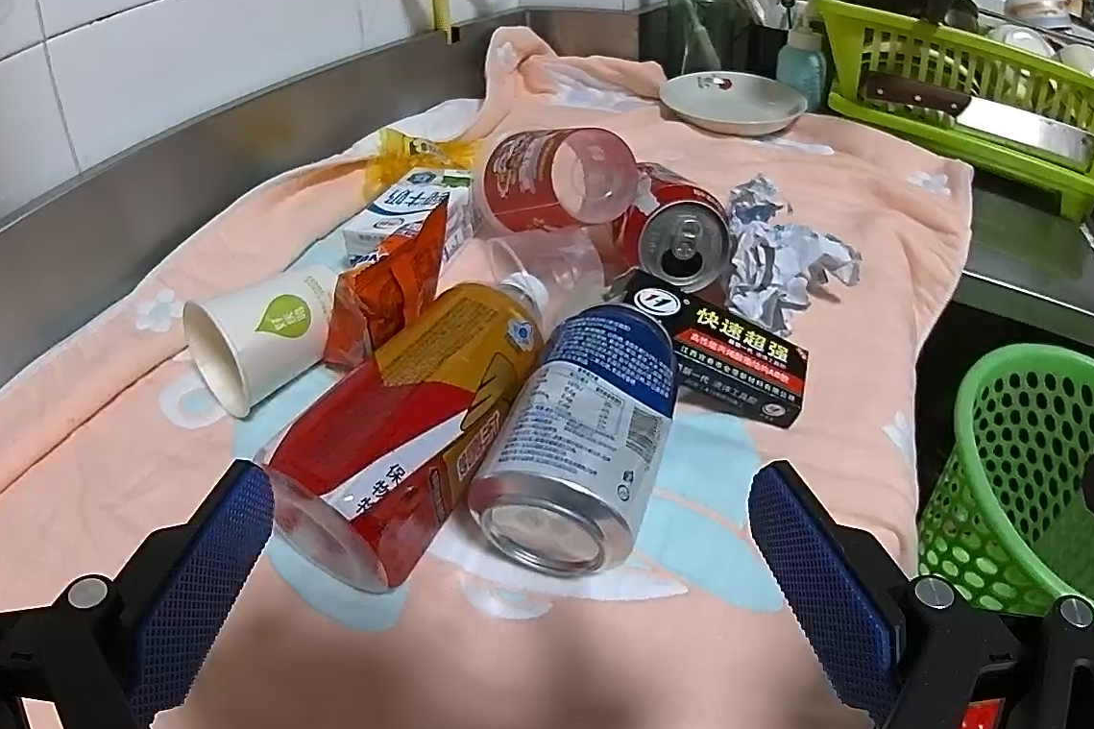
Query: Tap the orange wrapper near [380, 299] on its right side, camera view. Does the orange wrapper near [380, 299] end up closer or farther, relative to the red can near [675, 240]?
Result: farther
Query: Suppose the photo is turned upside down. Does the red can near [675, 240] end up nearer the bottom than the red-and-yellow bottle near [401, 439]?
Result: yes
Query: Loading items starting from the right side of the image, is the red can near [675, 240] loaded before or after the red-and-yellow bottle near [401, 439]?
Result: before
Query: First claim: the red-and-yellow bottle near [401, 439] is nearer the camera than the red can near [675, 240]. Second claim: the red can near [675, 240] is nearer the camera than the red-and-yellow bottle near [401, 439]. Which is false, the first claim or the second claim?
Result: the second claim
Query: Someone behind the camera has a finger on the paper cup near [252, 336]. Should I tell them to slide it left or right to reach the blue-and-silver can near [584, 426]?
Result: right
